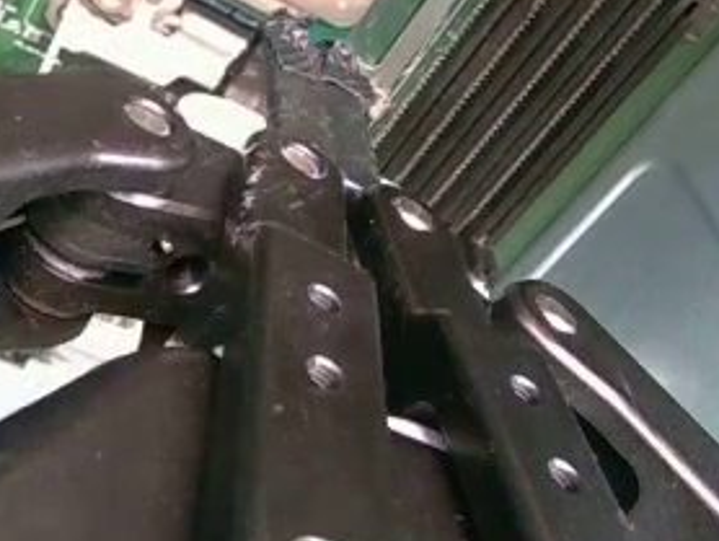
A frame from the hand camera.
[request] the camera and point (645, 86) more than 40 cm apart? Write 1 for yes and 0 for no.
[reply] 0
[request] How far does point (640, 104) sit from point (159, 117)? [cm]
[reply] 14.1 cm
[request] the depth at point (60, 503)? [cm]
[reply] 6.8 cm
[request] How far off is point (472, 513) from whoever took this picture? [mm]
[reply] 89 mm
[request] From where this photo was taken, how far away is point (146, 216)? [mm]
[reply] 108 mm
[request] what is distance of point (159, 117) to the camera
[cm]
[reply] 11.2 cm
